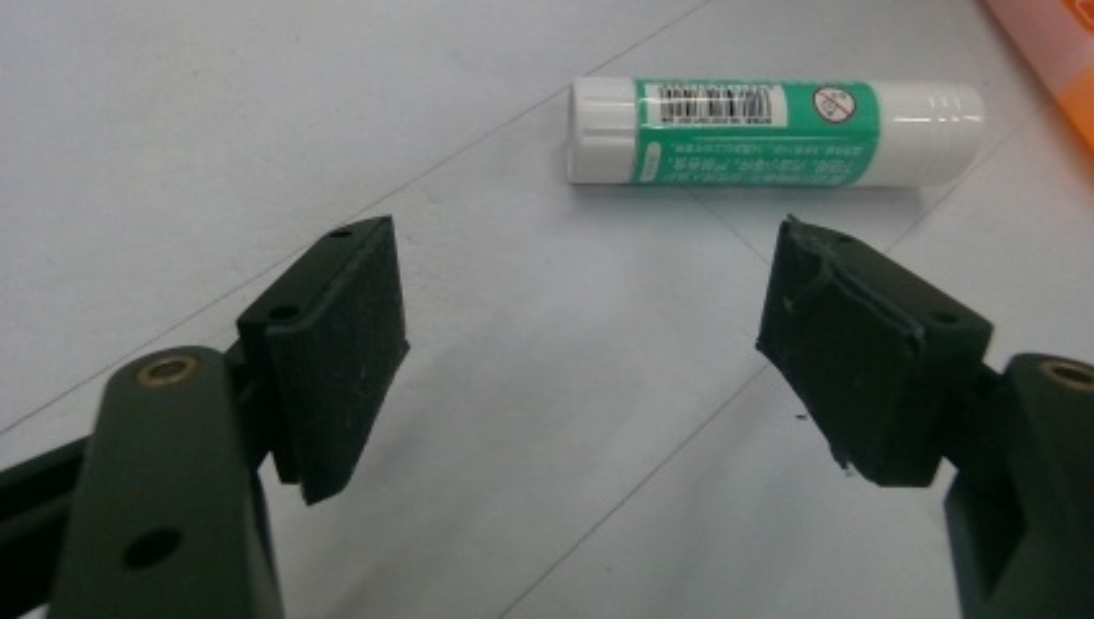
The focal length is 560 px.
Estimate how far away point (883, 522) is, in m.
0.116
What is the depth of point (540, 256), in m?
0.139
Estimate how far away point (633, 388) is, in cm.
12.6
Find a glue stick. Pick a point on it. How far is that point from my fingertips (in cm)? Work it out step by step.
Where the fingertips would meet: at (571, 285), depth ≈ 10.8 cm
Glue stick: at (661, 132), depth ≈ 12.7 cm
Ahead = object depth - fingertip depth = 12.7 - 10.8 = 1.9 cm
Right of the fingertips ≈ 2.1 cm
Down from the fingertips ≈ -3.6 cm
Total distance = √(ahead² + right² + down²) = √(1.9² + 2.1² + (-3.6)²) = 4.6 cm
